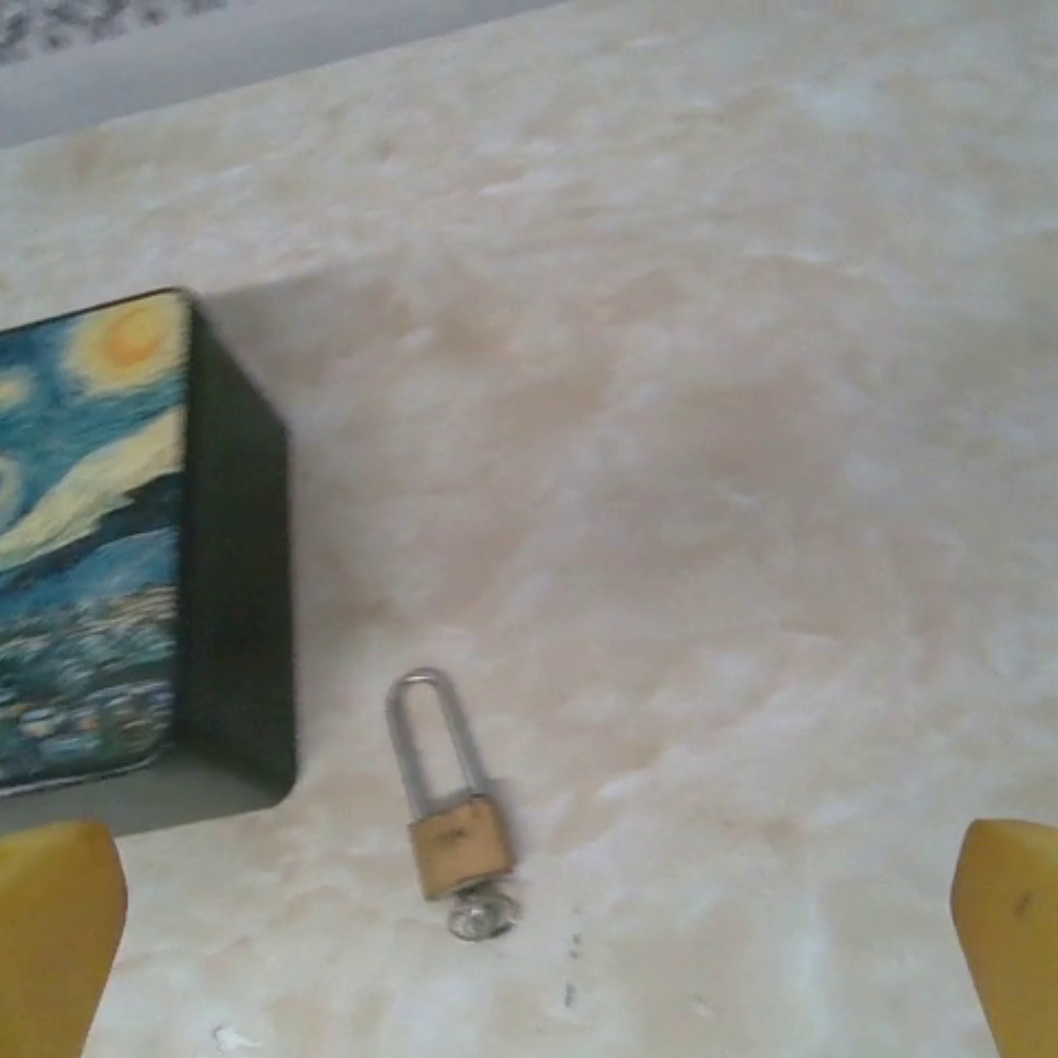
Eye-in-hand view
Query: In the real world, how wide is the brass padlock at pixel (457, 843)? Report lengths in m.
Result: 0.027 m.
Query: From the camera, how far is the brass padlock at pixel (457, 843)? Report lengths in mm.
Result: 285 mm.
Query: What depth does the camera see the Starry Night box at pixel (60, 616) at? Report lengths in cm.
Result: 26.3 cm.
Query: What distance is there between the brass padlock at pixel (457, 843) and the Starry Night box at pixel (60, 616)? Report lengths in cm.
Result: 14.3 cm.
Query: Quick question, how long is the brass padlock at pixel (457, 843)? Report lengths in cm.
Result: 8.1 cm.
